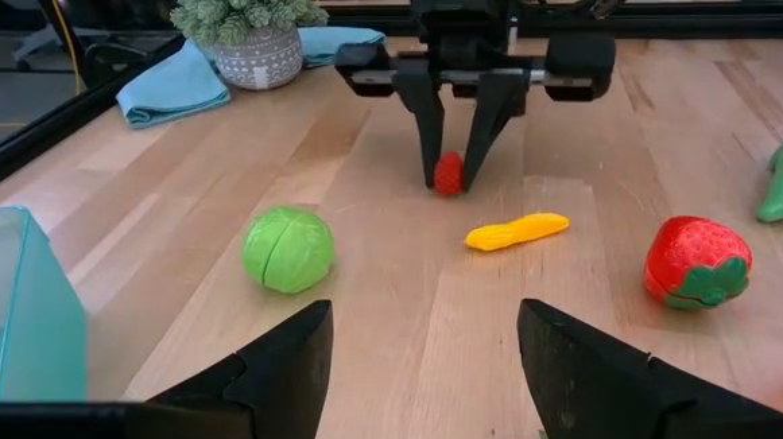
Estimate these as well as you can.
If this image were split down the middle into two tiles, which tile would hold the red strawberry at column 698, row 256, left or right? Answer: right
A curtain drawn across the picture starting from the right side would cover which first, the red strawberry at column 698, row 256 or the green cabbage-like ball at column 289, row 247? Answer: the red strawberry
